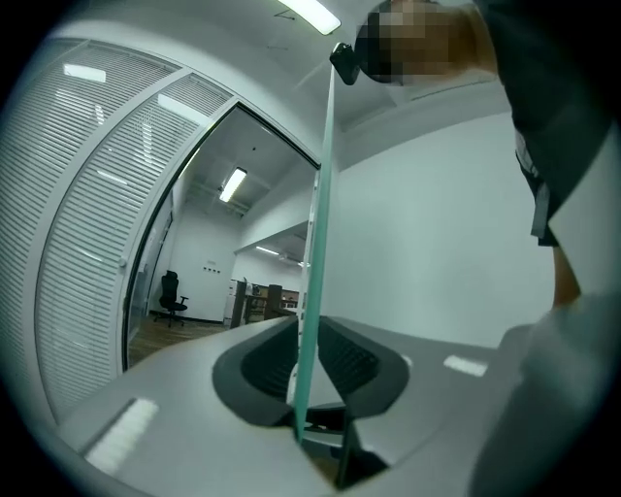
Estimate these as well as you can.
<question>I'd like the distance from the camera to the long ceiling light at (232, 184). Report lengths in feet.</question>
<answer>Depth: 6.7 feet.</answer>
<question>how far between the long ceiling light at (232, 184) and the spot at (276, 189)
Report lengths in feet.</question>
<answer>Straight line: 2.6 feet.</answer>
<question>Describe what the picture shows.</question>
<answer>A fisheye view shows a person with a blurred face beside a grey table, with a thin upright panel in the middle and an open doorway leading to another room with a black chair.</answer>
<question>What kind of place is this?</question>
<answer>An office room</answer>
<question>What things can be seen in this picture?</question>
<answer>A person, a grey table, a thin upright panel, windows with blinds, a doorway, a black office chair and ceiling lights are in view.</answer>
